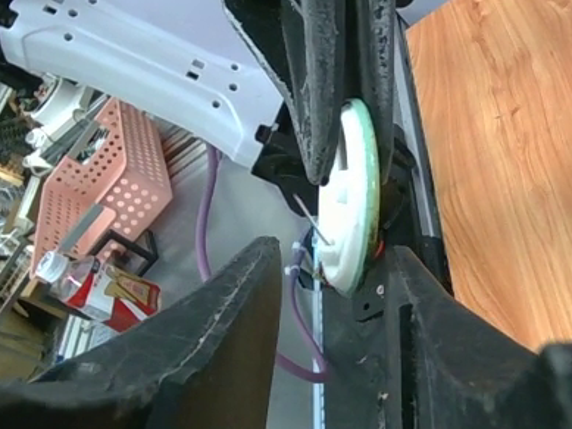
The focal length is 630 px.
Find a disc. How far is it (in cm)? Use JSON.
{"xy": [350, 190], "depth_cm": 12.5}
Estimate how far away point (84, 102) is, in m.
1.291
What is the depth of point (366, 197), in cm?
12.0
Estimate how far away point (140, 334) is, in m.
0.089
